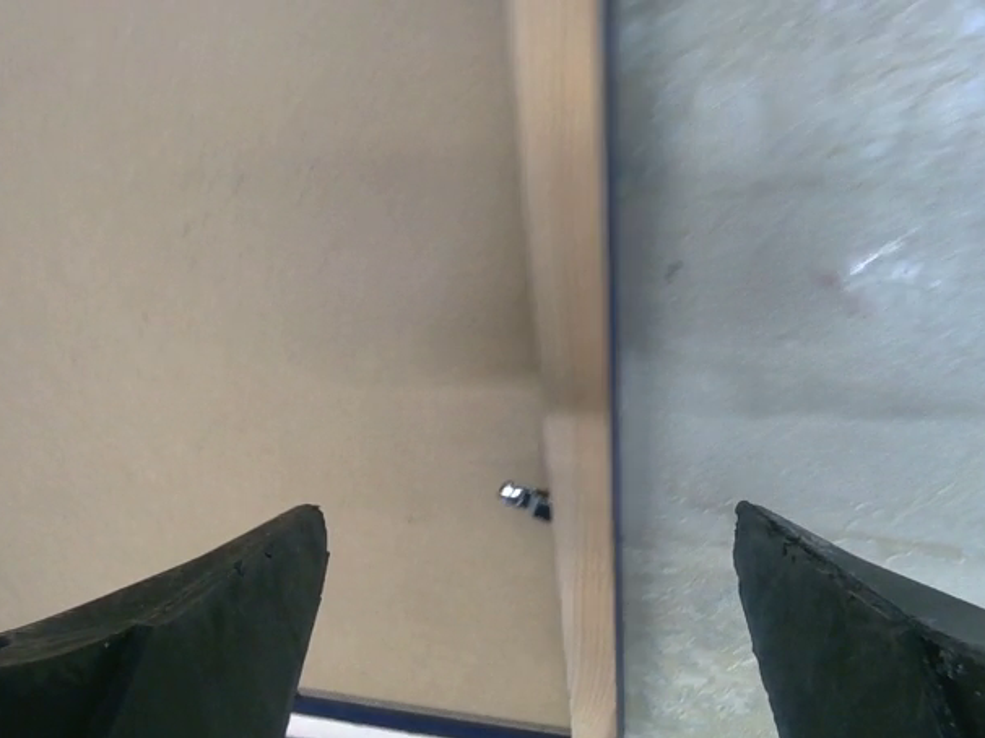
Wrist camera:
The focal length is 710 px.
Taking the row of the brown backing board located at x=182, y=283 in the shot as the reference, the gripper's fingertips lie below it.
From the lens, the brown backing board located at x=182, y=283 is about 185 mm away.
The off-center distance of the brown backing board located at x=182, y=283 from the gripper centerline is 92 mm left.
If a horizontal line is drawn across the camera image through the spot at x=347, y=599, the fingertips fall above it.
